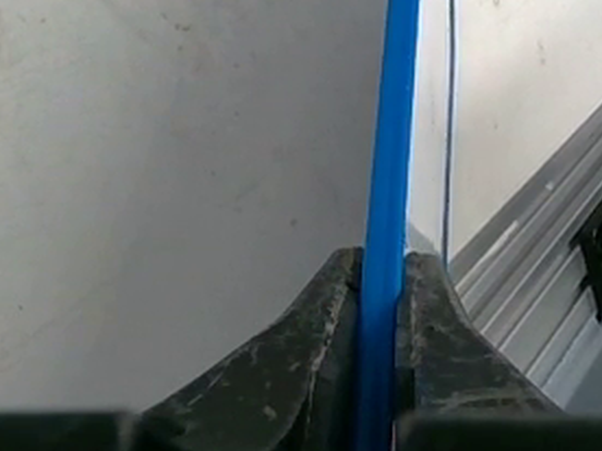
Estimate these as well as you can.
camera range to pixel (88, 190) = 27.8 centimeters
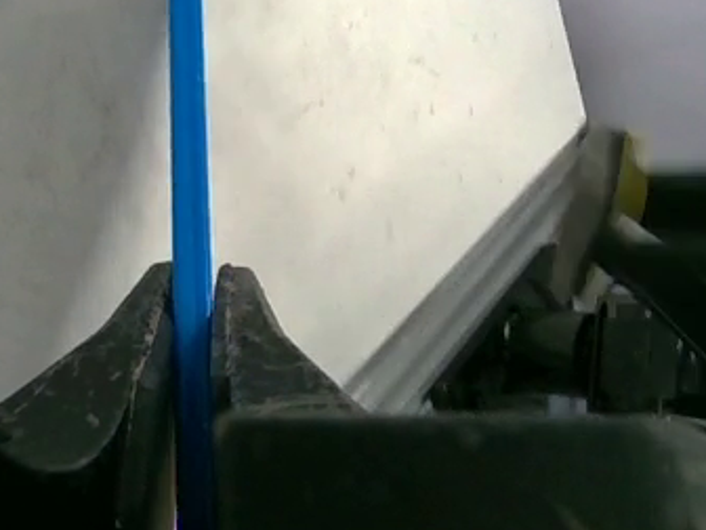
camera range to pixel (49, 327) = 33.8 centimeters
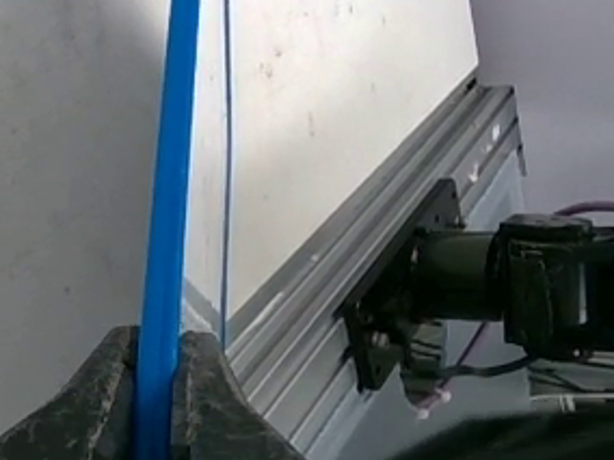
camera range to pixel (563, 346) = 54.4 centimeters
